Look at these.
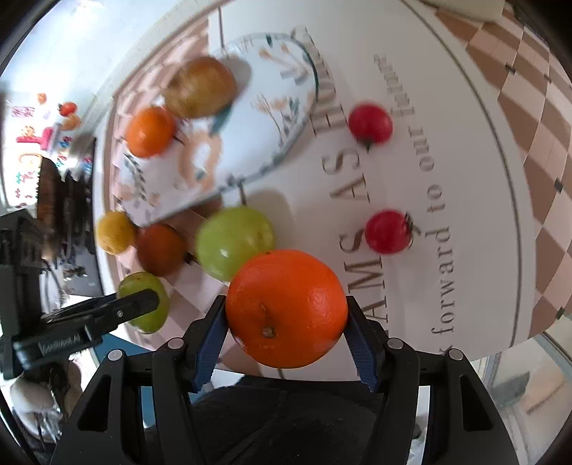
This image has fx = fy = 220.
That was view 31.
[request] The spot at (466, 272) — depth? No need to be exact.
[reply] 0.12 m
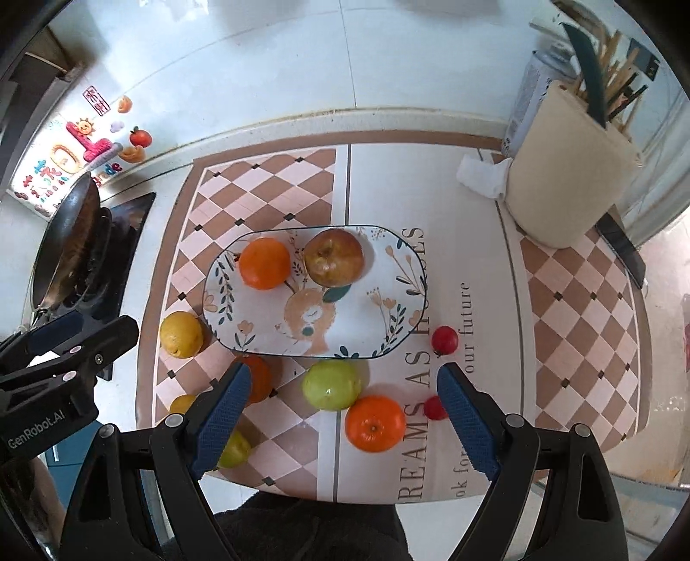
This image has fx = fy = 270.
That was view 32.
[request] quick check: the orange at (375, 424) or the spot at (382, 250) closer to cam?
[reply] the orange at (375, 424)
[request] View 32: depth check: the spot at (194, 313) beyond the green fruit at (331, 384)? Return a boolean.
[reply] true
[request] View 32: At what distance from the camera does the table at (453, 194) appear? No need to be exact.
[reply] 0.35 m
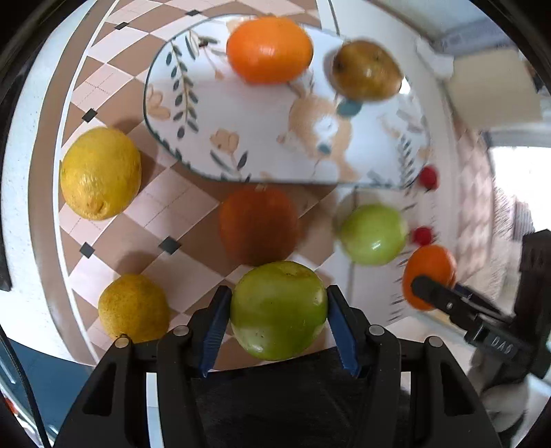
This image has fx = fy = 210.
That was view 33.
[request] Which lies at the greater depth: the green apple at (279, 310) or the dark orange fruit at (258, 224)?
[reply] the dark orange fruit
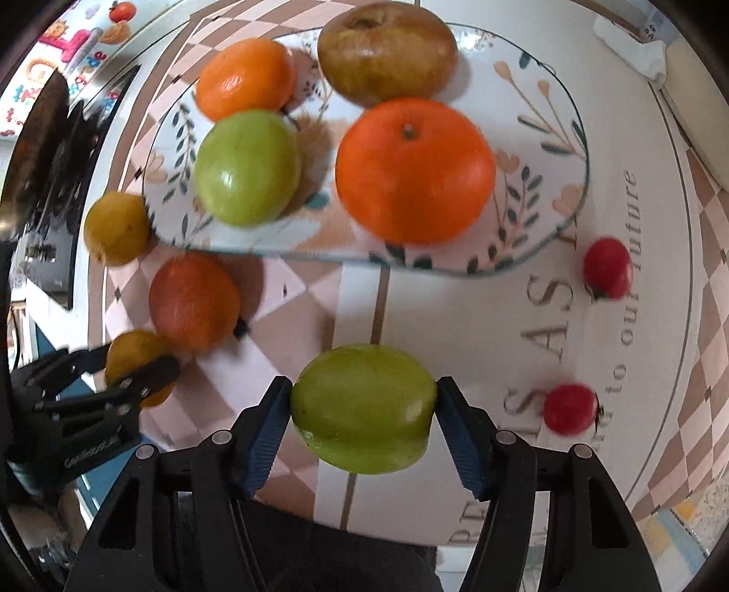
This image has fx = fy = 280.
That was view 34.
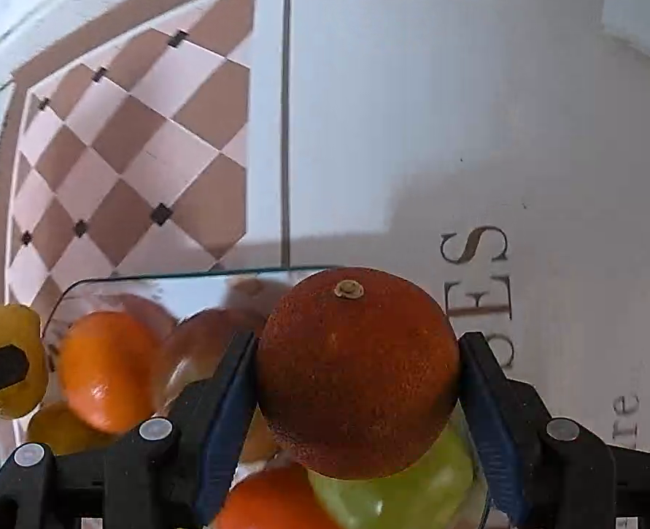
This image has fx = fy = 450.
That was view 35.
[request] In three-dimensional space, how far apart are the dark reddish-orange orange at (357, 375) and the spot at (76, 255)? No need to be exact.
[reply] 0.26 m
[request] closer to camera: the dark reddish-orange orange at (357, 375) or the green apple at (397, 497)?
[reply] the dark reddish-orange orange
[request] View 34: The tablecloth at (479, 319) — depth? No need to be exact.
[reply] 0.13 m
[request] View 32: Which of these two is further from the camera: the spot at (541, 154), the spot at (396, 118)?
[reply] the spot at (396, 118)
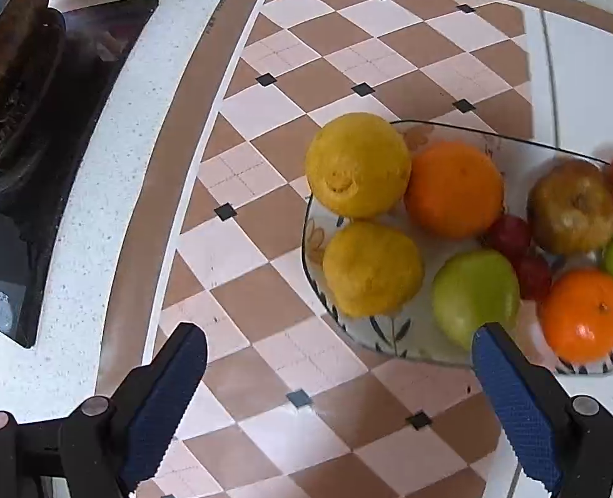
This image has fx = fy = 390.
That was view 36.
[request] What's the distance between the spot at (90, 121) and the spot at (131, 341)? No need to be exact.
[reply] 0.22 m
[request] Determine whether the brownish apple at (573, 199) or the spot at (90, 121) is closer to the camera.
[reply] the brownish apple at (573, 199)
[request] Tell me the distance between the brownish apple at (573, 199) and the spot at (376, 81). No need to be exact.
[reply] 0.18 m
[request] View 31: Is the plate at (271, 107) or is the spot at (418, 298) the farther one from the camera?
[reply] the plate at (271, 107)
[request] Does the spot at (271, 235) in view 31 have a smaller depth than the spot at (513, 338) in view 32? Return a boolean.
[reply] true
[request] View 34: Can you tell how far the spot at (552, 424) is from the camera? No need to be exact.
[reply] 0.11 m
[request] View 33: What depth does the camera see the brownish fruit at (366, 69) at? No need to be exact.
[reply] 0.11 m
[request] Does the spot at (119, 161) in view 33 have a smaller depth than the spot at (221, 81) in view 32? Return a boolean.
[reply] true
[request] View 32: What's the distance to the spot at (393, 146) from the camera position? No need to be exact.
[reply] 0.39 m
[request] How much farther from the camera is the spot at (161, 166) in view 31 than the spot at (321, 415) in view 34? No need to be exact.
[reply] 0.13 m
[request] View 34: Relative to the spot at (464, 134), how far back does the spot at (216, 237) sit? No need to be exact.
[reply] 0.06 m
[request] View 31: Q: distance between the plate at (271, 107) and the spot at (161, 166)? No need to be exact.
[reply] 0.15 m
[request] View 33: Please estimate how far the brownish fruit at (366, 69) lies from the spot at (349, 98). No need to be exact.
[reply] 0.05 m
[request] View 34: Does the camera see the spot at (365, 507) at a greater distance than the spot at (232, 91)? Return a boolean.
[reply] true
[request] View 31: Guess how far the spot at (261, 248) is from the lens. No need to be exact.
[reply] 0.15 m
